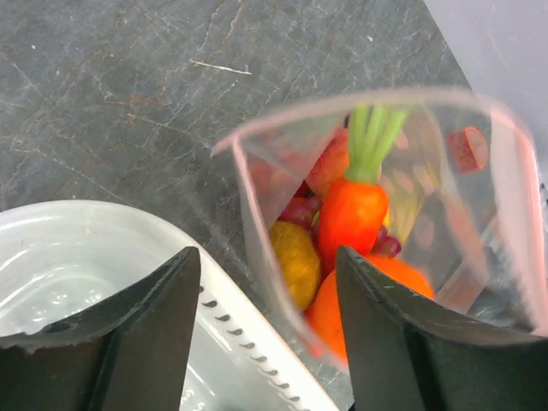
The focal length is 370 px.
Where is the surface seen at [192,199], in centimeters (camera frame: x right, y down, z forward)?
(-8.1, -0.6, 36.4)

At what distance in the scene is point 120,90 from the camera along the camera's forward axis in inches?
13.57

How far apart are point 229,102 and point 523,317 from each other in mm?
317

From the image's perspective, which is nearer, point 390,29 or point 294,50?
point 294,50

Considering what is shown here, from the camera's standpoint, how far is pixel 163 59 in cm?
36.8

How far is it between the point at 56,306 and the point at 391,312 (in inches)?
11.92

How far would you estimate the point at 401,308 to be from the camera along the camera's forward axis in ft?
0.28

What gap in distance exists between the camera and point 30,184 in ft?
0.99

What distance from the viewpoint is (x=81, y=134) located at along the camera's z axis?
12.79 inches

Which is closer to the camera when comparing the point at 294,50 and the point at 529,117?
the point at 294,50

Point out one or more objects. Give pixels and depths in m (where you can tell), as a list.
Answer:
- grey marbled table [73, 103]: 0.325 m
- orange carrot [352, 214]
- white basin [73, 247]
- zip-top bag [437, 223]
- yellow fruit [297, 257]

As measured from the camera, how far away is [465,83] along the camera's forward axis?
596 millimetres

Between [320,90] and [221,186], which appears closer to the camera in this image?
[221,186]

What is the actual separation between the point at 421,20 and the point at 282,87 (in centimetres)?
29.2

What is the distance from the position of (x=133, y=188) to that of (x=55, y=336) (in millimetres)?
294

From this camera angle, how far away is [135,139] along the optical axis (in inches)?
13.62

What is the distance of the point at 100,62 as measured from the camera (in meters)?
0.34

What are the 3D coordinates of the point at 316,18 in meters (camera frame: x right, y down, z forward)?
(0.053, -0.237, 0.467)
